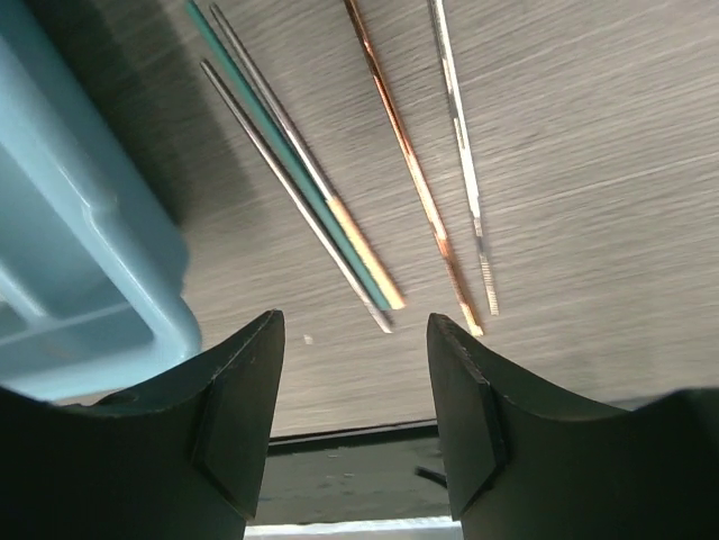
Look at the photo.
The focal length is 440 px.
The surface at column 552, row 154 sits 20.9 cm from the camera.
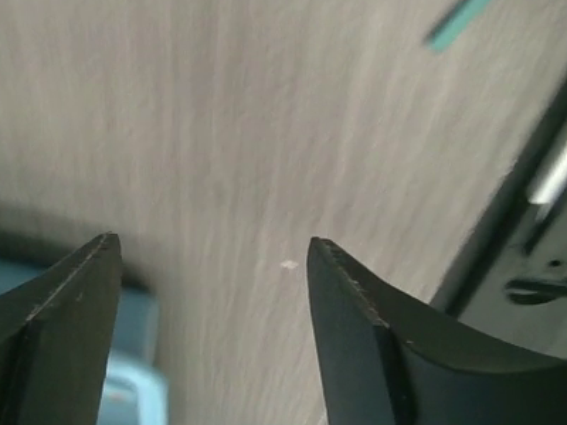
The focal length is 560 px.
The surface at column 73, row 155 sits 33.0 cm from the camera.
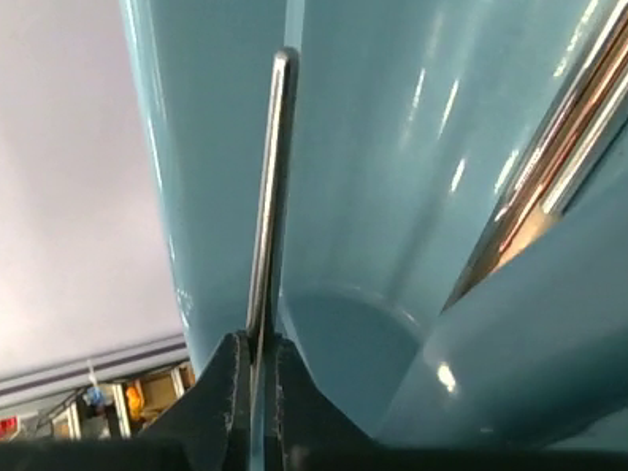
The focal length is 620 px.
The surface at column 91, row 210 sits 57.2 cm from the camera.
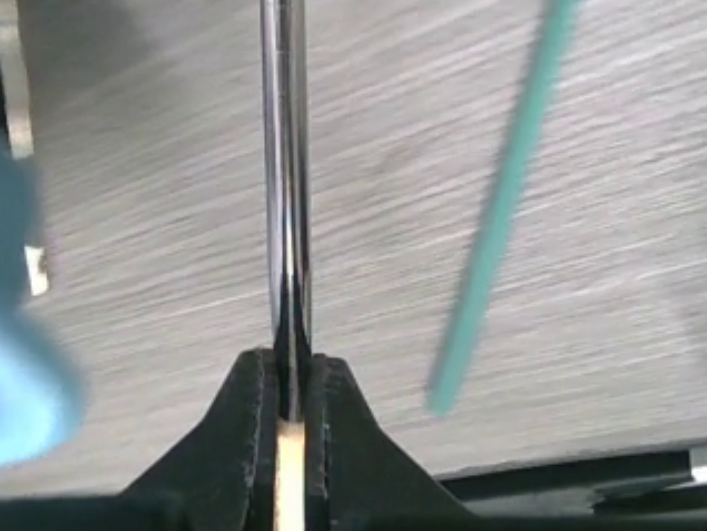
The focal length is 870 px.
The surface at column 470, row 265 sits 26.2 cm from the camera.
